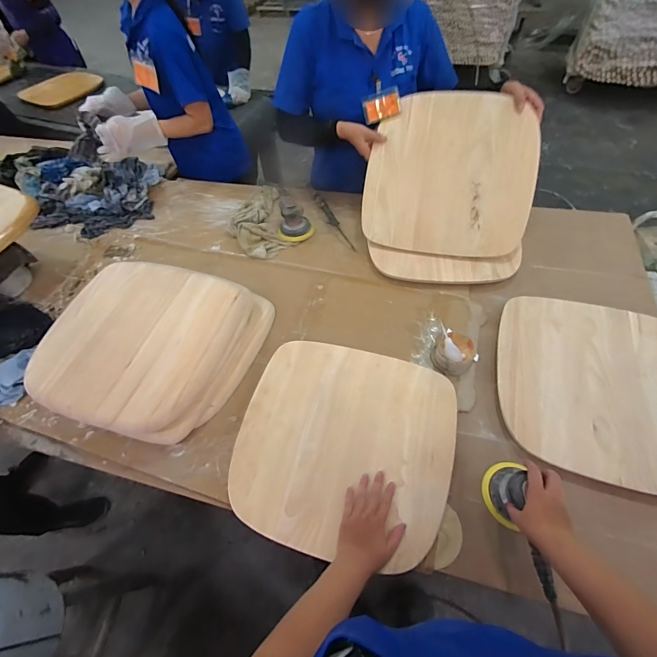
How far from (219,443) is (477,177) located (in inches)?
36.74

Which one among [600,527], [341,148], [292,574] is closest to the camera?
[600,527]

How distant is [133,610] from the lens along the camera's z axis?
1294 millimetres

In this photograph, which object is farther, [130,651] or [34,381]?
[130,651]

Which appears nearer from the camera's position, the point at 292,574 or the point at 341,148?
the point at 341,148

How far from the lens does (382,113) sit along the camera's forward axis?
0.954 meters

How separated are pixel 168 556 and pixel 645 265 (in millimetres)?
1919

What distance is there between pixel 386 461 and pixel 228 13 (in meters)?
2.183

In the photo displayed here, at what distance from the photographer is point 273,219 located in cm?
115.7

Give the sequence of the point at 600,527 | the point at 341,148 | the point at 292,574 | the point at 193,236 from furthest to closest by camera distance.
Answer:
the point at 292,574 > the point at 193,236 > the point at 341,148 > the point at 600,527

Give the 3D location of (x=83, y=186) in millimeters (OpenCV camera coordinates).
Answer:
(-898, -522, 1259)

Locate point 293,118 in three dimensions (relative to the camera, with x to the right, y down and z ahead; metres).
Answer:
(-0.111, -0.667, 1.089)

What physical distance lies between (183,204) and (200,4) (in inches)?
47.70

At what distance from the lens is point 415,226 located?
3.181 ft

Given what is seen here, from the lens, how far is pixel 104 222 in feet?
3.884

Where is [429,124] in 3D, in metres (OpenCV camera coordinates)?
(0.274, -0.557, 0.935)

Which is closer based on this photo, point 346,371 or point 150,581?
point 346,371

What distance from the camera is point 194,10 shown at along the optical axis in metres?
1.663

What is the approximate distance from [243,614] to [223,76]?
2.525m

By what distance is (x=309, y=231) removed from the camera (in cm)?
109.1

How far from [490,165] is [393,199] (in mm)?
262

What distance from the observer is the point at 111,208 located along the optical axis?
1.199 meters

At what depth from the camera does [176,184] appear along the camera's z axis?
1.286m
